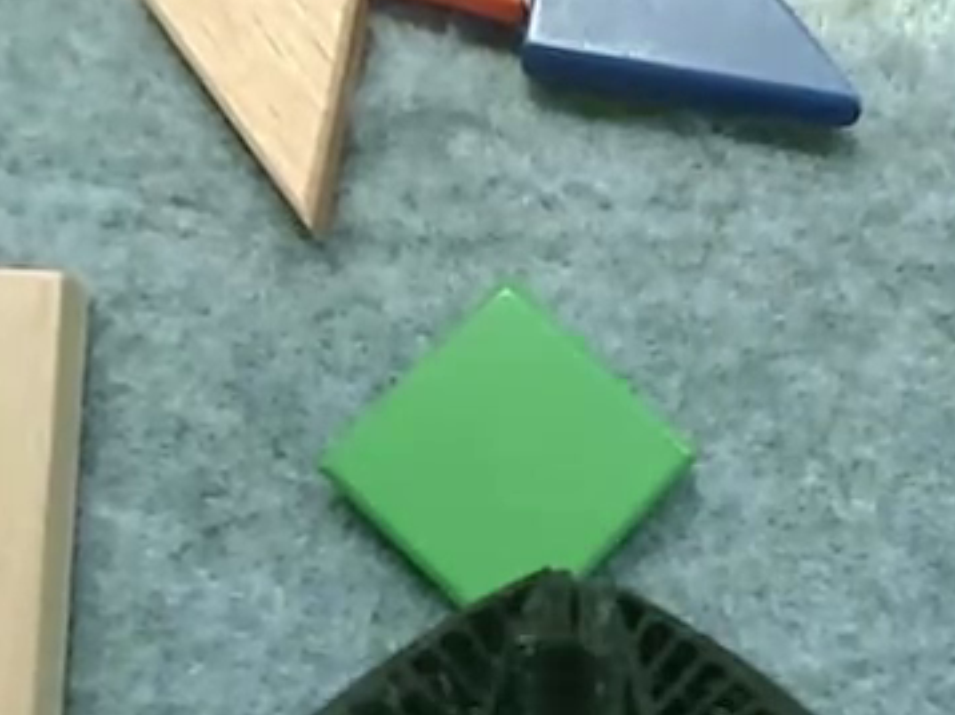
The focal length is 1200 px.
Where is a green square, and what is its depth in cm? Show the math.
Pixel: (508, 444)
Opposite edges: (410, 559), (604, 364)
Size in the image = √((604 - 410)² + (559 - 364)²) = 275 px
Real size ≈ 3.5 cm
Depth = focal length · real size / size in the image = 1200 · 3.5 / 275 = 15.3 cm
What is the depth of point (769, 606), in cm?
16.5
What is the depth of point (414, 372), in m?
0.158
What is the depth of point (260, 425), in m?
0.166
